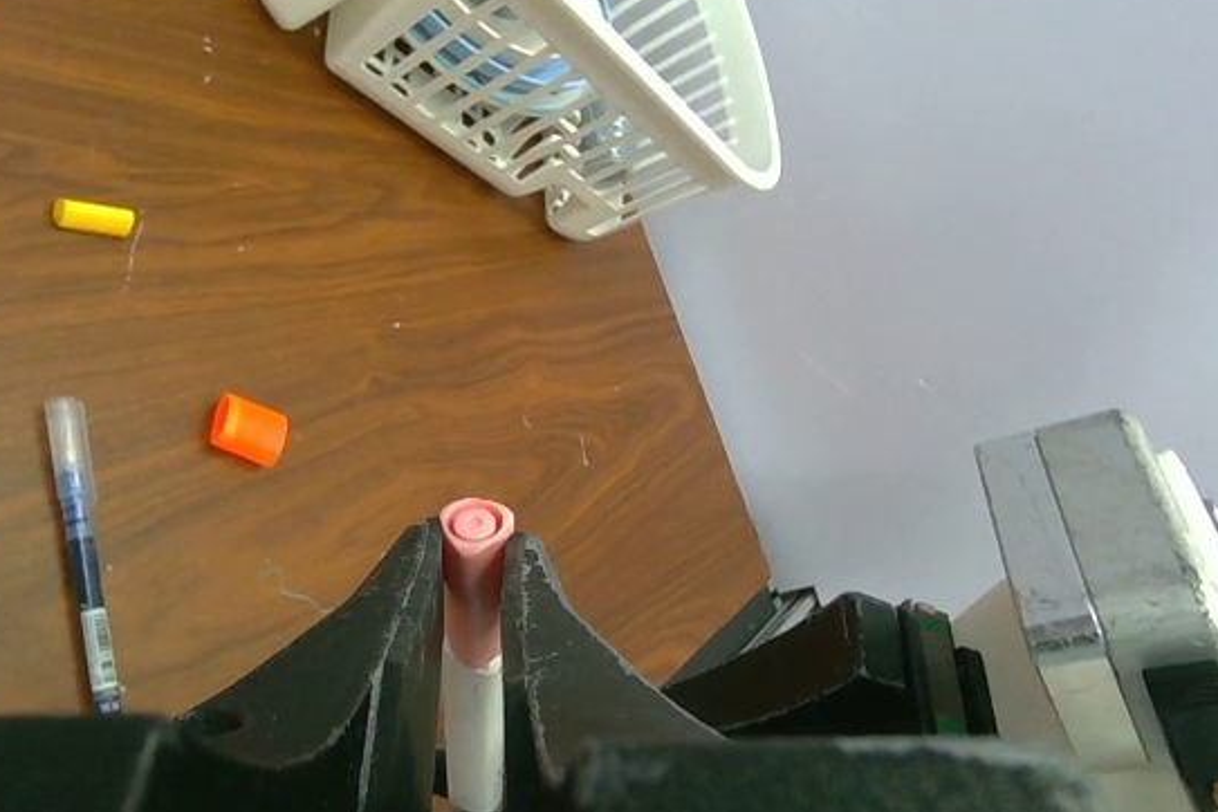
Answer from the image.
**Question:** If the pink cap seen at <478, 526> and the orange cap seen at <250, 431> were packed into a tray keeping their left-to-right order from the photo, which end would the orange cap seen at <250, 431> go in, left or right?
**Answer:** left

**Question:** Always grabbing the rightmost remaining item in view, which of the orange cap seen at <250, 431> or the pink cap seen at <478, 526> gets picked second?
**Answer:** the orange cap

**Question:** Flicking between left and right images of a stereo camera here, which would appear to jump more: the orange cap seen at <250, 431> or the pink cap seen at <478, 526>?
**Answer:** the pink cap

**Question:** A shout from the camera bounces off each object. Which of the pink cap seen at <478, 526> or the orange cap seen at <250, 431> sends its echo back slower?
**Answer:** the orange cap

